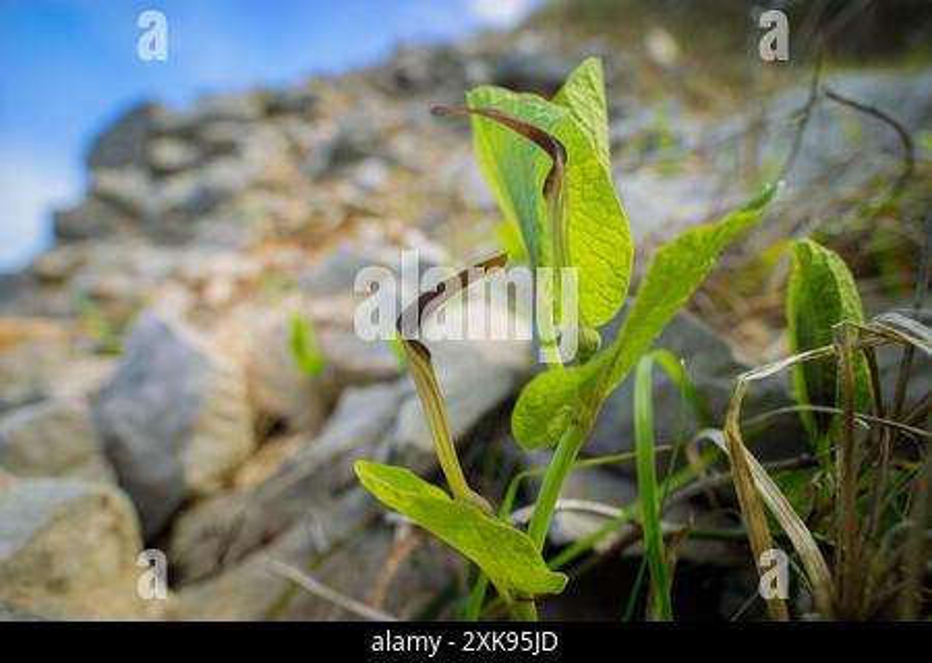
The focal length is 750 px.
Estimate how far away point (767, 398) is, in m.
0.300
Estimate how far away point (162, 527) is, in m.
0.468
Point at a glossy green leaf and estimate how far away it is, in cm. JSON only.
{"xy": [634, 332], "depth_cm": 17.8}
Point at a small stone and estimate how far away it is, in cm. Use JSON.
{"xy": [172, 417], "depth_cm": 50.5}
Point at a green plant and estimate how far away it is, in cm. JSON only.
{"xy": [568, 392], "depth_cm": 18.3}
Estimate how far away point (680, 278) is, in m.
0.174
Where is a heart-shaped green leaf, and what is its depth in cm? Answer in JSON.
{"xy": [580, 183], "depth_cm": 18.9}
